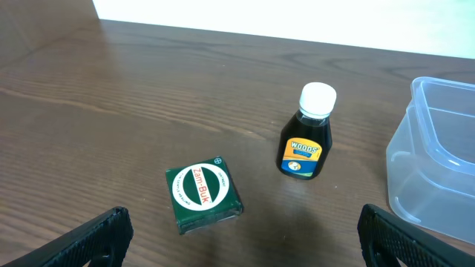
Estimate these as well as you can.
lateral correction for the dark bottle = right
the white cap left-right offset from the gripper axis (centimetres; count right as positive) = +7
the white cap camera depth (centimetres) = 21
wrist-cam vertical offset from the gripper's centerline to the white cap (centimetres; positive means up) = +1
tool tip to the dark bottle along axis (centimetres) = 14
